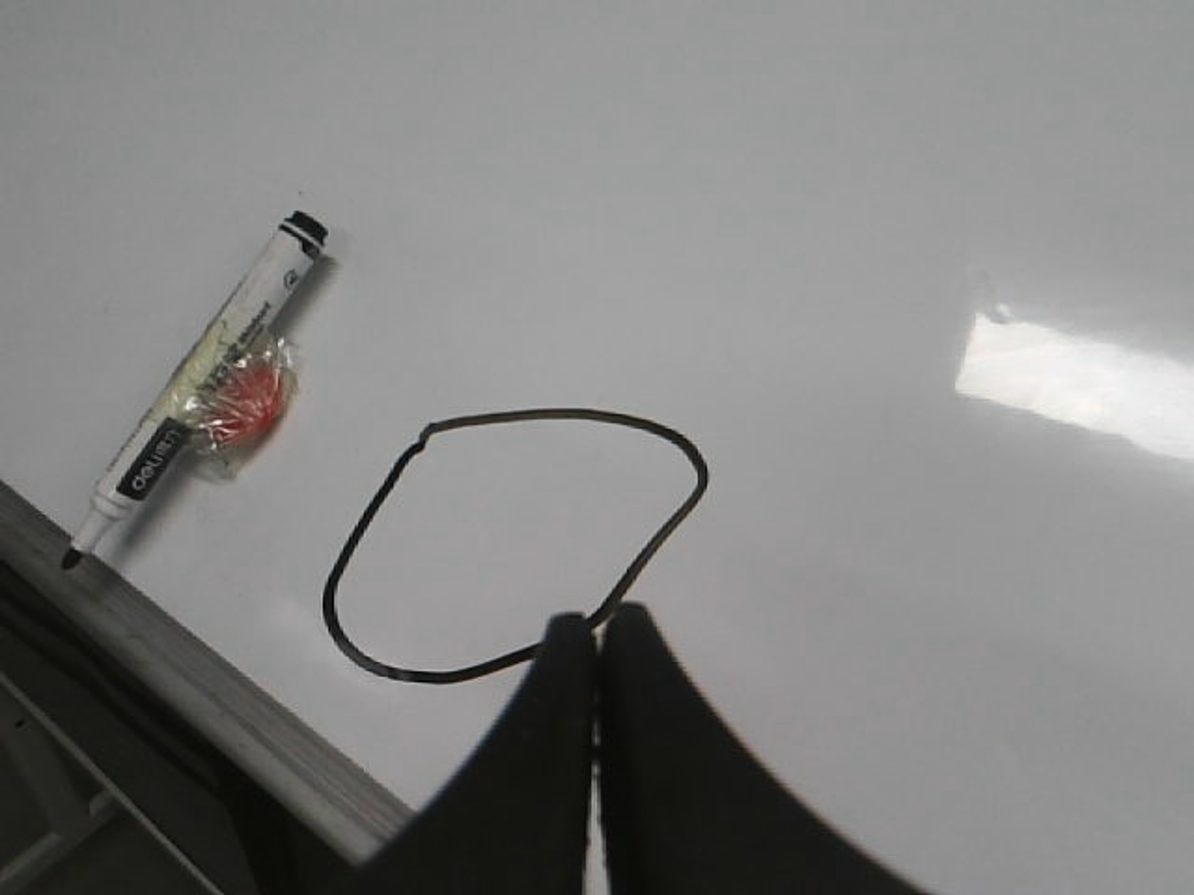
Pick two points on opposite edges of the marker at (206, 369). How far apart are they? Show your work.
Real size ~ 14.1 cm
Edges: (66, 568), (314, 218)
Size in the image = sqrt((314 - 66)**2 + (568 - 218)**2) = 429 px
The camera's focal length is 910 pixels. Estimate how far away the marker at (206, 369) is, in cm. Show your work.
Distance from the camera = focal length * real size / size in the image = 910 * 14.1 / 429 = 29.9 cm
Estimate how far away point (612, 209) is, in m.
0.285
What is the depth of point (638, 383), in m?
0.267
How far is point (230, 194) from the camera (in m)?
0.348
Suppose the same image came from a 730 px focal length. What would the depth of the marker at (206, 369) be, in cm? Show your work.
Distance from the camera = focal length * real size / size in the image = 730 * 14.1 / 429 = 24.0 cm
